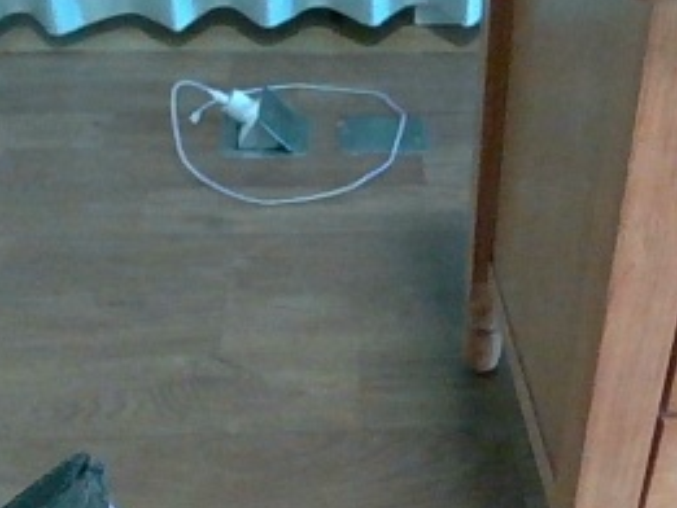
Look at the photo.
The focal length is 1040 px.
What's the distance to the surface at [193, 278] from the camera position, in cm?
The depth is 110 centimetres.
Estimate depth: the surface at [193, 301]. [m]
1.07 metres or so.
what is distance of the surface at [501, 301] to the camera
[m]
Roughly 0.83 metres.
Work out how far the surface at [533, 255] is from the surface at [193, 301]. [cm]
It's about 48 centimetres.
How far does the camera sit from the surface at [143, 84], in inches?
Estimated at 61 inches.
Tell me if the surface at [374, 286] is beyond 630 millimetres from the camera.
yes
